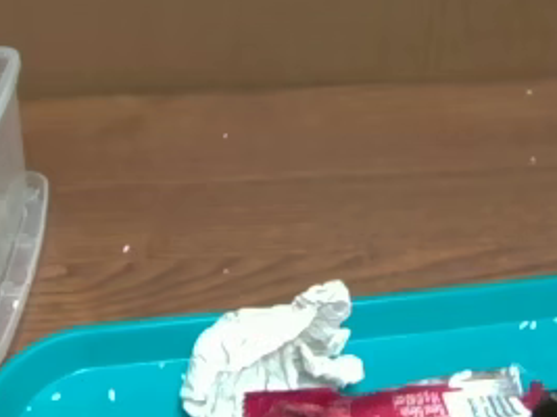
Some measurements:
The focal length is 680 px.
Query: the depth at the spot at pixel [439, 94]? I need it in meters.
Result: 0.607 m
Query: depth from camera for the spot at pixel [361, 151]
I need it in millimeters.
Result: 517 mm
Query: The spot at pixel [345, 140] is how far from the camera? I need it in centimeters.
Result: 53.3 cm
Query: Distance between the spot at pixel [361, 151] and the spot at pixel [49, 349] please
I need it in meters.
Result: 0.288 m
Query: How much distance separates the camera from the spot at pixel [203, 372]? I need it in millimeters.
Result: 291 mm
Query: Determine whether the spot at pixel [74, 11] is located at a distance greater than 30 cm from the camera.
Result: yep
